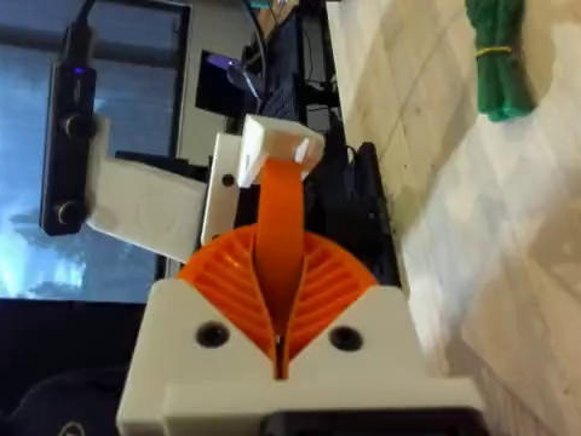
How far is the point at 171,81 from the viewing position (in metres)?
2.323

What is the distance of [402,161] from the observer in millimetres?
444

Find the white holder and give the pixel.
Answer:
[279,138]

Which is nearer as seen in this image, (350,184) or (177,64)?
(350,184)

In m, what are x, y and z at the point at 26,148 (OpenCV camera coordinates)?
(-1.262, -0.333, 2.038)

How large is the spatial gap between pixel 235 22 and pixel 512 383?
8.173ft

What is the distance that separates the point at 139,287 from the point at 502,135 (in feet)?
6.222

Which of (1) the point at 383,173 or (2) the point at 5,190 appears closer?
(1) the point at 383,173

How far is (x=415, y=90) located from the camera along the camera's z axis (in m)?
0.428

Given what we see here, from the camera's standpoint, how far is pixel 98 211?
317mm

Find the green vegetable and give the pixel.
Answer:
(496, 55)

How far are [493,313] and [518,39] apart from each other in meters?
0.186

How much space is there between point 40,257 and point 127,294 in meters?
0.422

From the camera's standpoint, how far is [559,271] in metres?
0.261

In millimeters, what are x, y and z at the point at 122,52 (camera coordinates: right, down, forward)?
(-899, -887, 2312)

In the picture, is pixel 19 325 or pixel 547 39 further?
pixel 19 325

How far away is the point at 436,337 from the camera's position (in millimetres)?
372

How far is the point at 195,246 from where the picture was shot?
0.306 meters

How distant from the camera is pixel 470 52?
353 millimetres
